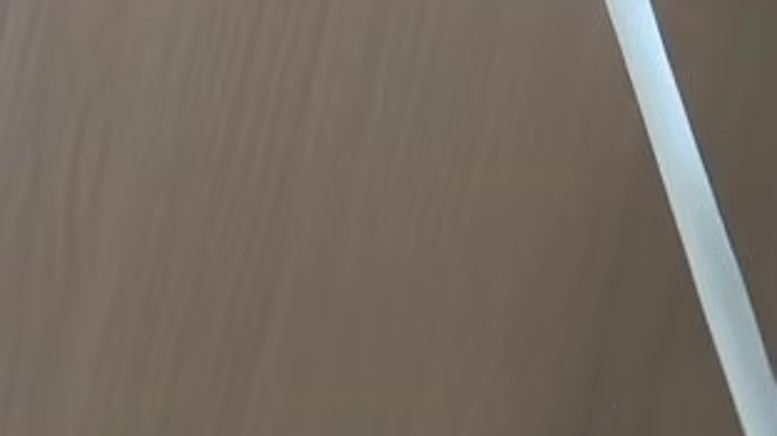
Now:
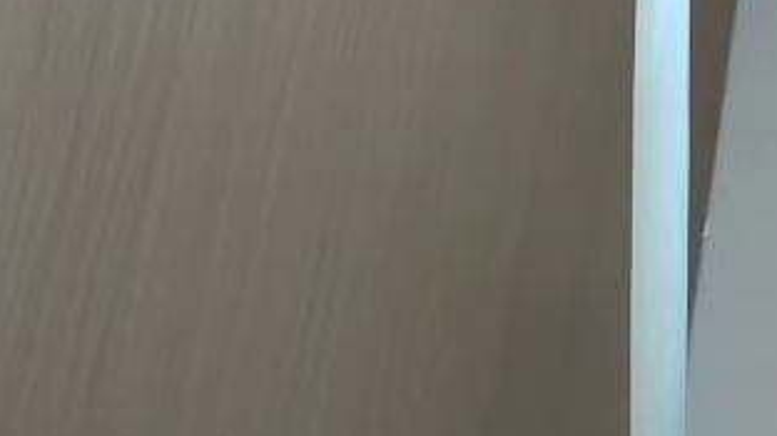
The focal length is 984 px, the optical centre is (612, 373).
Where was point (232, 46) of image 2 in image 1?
out of view
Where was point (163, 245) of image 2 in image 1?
[330, 88]
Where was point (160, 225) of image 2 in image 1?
[329, 70]
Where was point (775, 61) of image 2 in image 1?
out of view
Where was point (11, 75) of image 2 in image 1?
out of view
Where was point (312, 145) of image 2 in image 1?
[460, 2]
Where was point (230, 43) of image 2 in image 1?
out of view
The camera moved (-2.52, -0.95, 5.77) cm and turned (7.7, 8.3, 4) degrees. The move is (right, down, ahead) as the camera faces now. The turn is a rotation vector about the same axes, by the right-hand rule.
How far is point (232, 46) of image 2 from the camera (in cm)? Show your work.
In image 1: out of view, so can't triangulate
Estimated depth: about 45.4 cm
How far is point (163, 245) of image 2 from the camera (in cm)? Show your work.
In image 1: (330, 88)
Lens distortion: small
Without the rotation = (330, 88) rotated by (-7.7, -8.3, -4) degrees = (163, 241)
Shift in y = 241 - 245 = -4 px, too small to triangulate
Estimated depth: about 43.1 cm
